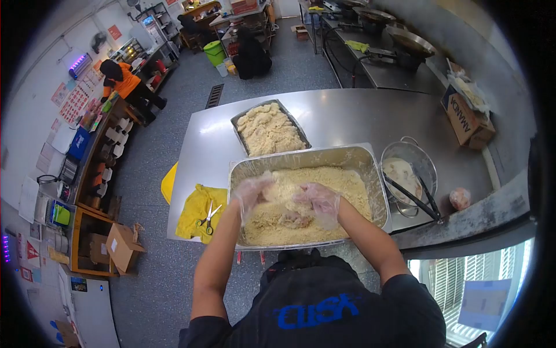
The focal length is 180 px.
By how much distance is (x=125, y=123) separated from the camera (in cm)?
214.9

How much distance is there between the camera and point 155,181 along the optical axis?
6.515 ft

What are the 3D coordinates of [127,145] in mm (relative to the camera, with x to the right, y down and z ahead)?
(-2304, -503, 2191)

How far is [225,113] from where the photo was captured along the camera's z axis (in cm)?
104.4

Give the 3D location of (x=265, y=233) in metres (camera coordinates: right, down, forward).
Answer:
(-0.014, 0.203, 0.620)

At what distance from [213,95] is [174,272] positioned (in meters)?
2.352

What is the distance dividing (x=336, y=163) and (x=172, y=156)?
2.126 metres

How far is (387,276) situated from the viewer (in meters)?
0.284

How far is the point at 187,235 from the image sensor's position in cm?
72.3

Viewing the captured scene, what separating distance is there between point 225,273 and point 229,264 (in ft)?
0.079

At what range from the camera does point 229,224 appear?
0.419 metres

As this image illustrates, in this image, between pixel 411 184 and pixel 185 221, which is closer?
pixel 411 184

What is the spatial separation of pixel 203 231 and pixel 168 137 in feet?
6.703

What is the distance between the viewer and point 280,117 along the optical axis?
0.784 m

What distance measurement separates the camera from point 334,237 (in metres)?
0.550

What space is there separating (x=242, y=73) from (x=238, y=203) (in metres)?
2.383

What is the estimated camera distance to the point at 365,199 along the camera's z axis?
611mm

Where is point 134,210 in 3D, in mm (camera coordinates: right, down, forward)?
(-1781, 447, 1841)

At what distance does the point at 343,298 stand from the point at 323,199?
25.9 centimetres

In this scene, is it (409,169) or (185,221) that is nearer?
(409,169)
